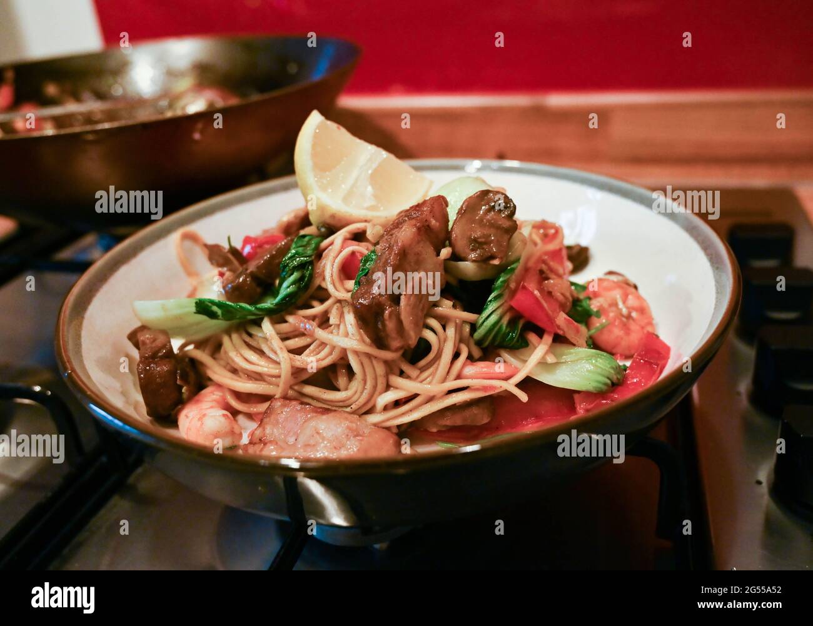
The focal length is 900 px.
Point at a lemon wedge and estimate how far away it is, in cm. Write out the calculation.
Pixel: (350, 177)
Edge pixels: (295, 149), (411, 205)
Apparent span = sqrt((411 - 295)^2 + (205 - 149)^2) = 129 px
Real span ≈ 4.6 cm
Distance = focal length * real span / apparent span = 900 * 4.6 / 129 = 32.1 cm
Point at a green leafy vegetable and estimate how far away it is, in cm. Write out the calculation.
Pixel: (227, 311)
Edge pixels: (151, 328), (311, 269)
Apparent span = sqrt((311 - 151)^2 + (328 - 269)^2) = 171 px
Real span ≈ 5.8 cm
Distance = focal length * real span / apparent span = 900 * 5.8 / 171 = 30.5 cm
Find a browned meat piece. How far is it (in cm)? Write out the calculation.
Pixel: (318, 434)
Edge pixels: (254, 429), (399, 441)
Apparent span = sqrt((399 - 254)^2 + (441 - 429)^2) = 145 px
Real span ≈ 4.2 cm
Distance = focal length * real span / apparent span = 900 * 4.2 / 145 = 26.1 cm
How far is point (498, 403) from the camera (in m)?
0.285
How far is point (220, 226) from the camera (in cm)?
35.2
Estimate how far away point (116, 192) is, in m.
0.367
